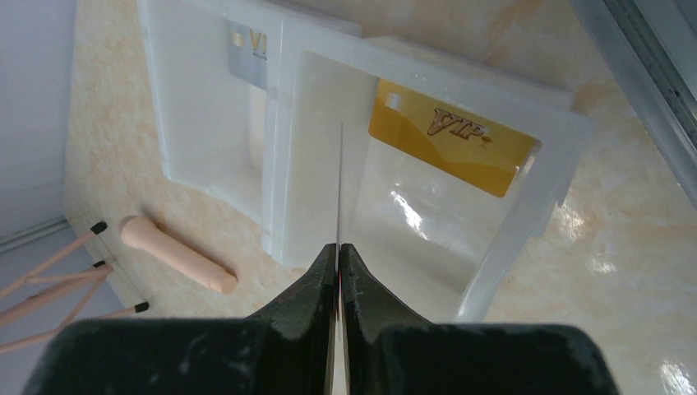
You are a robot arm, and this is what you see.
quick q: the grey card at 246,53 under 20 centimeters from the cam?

Nope

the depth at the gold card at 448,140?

18.9 centimeters

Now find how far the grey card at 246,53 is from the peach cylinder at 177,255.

32.8 centimeters

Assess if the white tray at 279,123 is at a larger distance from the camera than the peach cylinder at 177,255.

Nope

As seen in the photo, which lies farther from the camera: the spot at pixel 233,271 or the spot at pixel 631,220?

The spot at pixel 233,271

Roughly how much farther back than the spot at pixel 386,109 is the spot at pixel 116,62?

21.5 centimeters

